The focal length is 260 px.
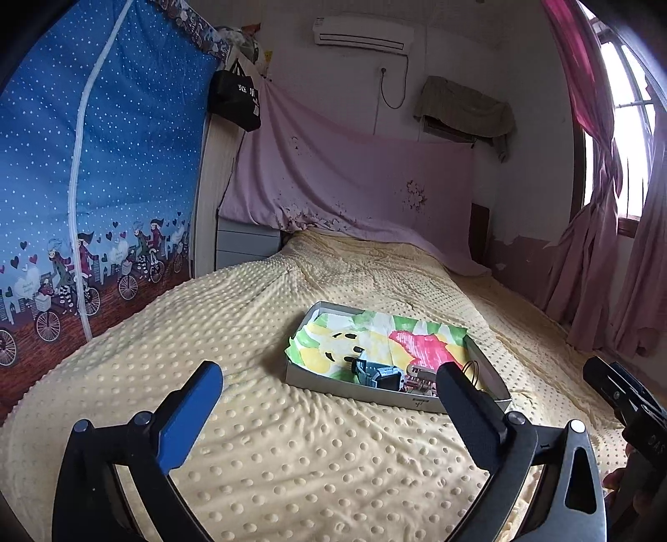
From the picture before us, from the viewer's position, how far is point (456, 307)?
75.2 centimetres

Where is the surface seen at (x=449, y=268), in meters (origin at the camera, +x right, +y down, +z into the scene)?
(0.726, -0.137, 1.438)

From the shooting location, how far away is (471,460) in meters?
0.221

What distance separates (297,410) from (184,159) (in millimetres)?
1123

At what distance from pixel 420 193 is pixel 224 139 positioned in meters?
1.365

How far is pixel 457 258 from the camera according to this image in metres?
1.527

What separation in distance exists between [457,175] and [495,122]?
58.2cm

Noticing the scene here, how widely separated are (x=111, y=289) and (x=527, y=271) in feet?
6.603

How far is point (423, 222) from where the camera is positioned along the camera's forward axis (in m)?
1.687

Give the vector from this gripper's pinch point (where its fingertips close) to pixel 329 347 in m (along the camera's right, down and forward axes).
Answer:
(0.000, 0.061, 0.299)

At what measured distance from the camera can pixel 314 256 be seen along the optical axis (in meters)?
1.082

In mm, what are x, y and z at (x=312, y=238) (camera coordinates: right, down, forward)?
(-96, -290, 1397)

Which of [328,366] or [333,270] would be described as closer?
[328,366]

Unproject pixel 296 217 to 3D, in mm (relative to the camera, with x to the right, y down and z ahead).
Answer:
(-192, -424, 1434)

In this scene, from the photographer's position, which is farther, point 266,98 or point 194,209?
point 266,98

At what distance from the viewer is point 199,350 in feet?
1.093

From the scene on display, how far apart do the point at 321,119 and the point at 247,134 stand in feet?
1.779

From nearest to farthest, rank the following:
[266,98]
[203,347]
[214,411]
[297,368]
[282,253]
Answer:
[214,411] → [297,368] → [203,347] → [282,253] → [266,98]

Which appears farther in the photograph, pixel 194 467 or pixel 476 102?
pixel 476 102

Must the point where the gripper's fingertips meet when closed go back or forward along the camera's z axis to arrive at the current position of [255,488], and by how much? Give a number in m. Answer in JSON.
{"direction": "forward", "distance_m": 0.043}

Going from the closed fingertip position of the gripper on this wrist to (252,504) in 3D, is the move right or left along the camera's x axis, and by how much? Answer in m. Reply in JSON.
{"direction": "left", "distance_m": 0.067}

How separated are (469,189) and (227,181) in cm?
171.3

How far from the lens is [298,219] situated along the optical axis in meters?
1.438

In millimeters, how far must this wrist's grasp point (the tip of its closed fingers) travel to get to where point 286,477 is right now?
161

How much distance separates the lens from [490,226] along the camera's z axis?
5.479 ft

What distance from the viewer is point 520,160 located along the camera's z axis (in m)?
1.258

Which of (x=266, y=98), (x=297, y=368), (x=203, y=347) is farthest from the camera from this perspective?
(x=266, y=98)
